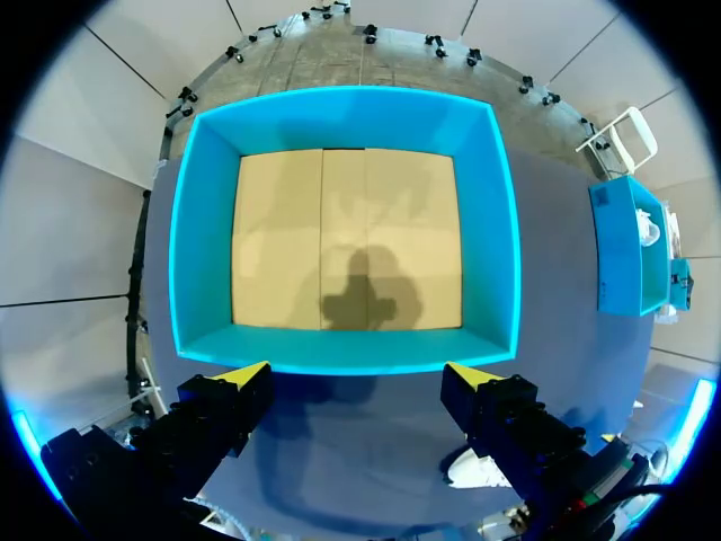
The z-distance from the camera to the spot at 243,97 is 1075 mm.
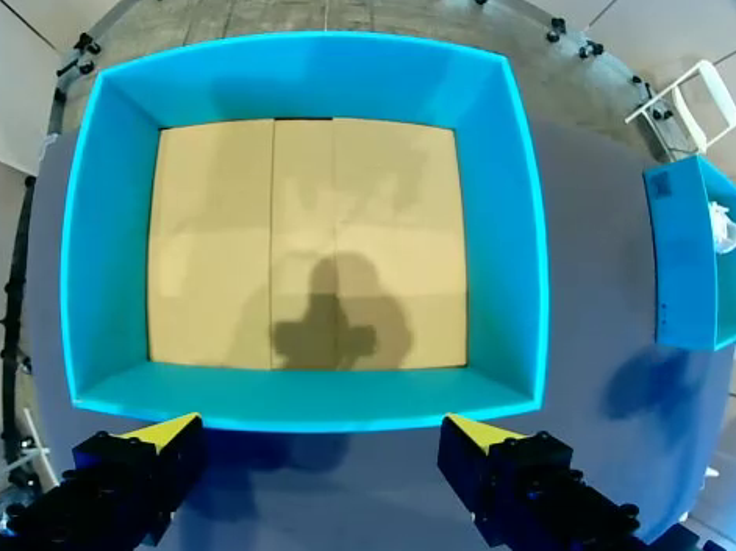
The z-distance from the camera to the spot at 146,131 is 284 mm.
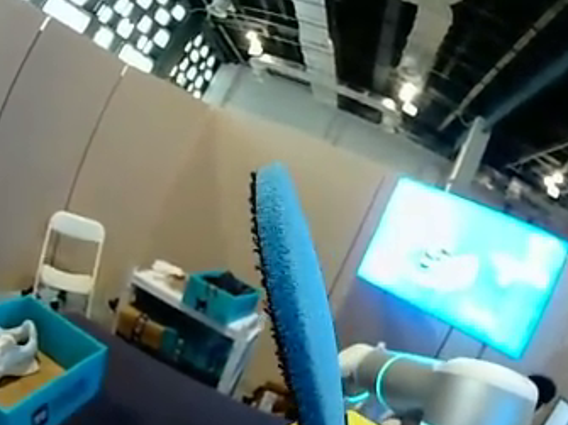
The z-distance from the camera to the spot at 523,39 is 3528 mm.
